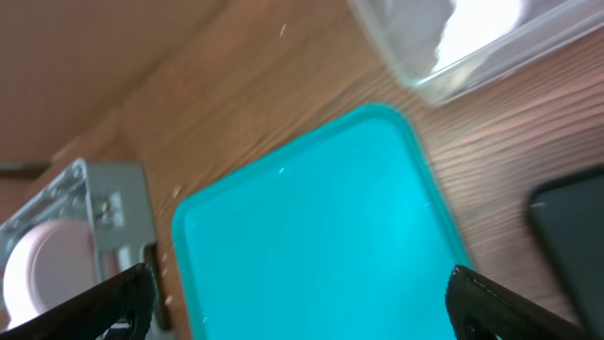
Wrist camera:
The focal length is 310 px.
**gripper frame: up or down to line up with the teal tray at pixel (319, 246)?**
down

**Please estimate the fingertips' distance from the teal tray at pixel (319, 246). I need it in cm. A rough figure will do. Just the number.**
31

